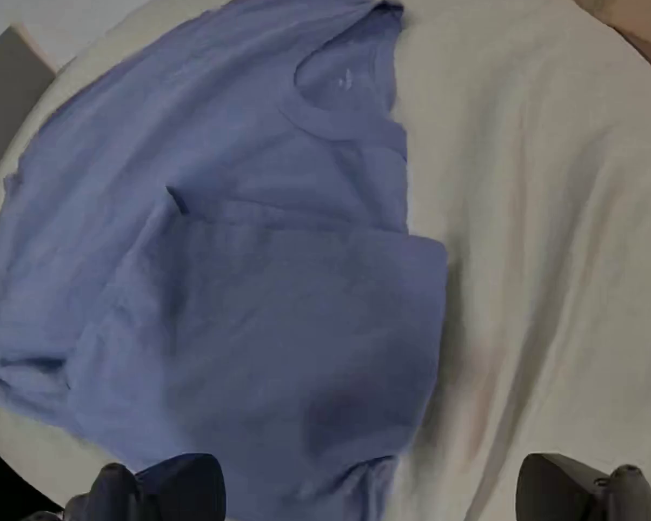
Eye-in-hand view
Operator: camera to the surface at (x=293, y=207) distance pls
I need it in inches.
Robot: 6.5 inches
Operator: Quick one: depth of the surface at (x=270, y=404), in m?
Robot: 0.130 metres
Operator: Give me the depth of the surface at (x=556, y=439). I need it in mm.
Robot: 93 millimetres
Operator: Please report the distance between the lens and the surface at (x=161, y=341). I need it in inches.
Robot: 6.0 inches
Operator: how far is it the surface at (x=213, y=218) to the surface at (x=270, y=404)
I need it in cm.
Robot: 11.2 centimetres
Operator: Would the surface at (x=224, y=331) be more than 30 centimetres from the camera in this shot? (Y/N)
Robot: N
